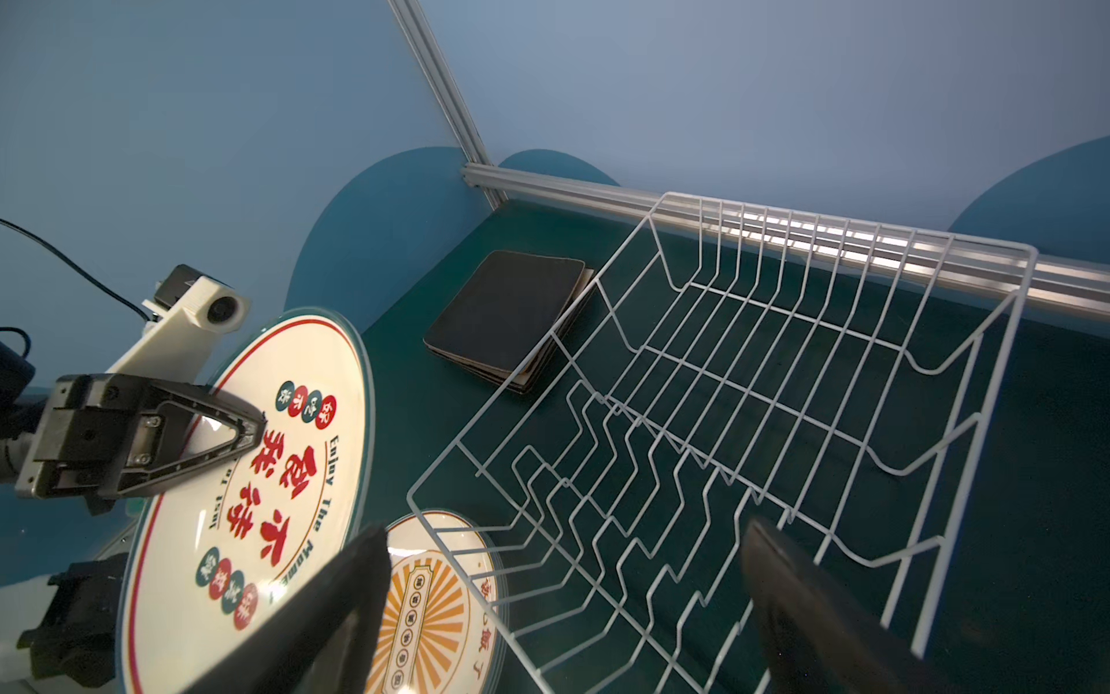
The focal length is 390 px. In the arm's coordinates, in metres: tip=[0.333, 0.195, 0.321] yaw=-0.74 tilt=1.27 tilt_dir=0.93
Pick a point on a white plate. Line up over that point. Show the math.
White plate: pixel (237, 536)
Spot straight below the gripper: (675, 669)
Error right in the image ≈ -0.205 m
Error up in the image ≈ 0.042 m
Image right, in the arm's axes = (cos(yaw), sin(yaw)) = (cos(-0.74), sin(-0.74)) = (0.738, -0.674)
Image up, in the arm's axes = (-sin(yaw), cos(yaw)) = (0.674, 0.738)
Move = error right × image right + error up × image up = -0.205 × (0.738, -0.674) + 0.042 × (0.674, 0.738) = (-0.123, 0.169) m
Target = tip + move = (0.333, 0.195) + (-0.123, 0.169) = (0.210, 0.364) m
Distance to move = √((-0.123)² + 0.169²) = 0.209 m
Lined up already (within 0.02 m)? 0.209 ≥ 0.02, so no
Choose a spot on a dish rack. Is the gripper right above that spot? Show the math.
Dish rack: pixel (776, 374)
Spot straight below the gripper: (675, 669)
Error right in the image ≈ 0.156 m
Error up in the image ≈ 0.219 m
Image right, in the arm's axes = (cos(yaw), sin(yaw)) = (cos(-0.74), sin(-0.74)) = (0.738, -0.674)
Image up, in the arm's axes = (-sin(yaw), cos(yaw)) = (0.674, 0.738)
Move = error right × image right + error up × image up = 0.156 × (0.738, -0.674) + 0.219 × (0.674, 0.738) = (0.263, 0.056) m
Target = tip + move = (0.333, 0.195) + (0.263, 0.056) = (0.596, 0.251) m
Distance to move = √(0.263² + 0.056²) = 0.269 m
Lined up (within 0.02 m)? 0.269 ≥ 0.02, so no
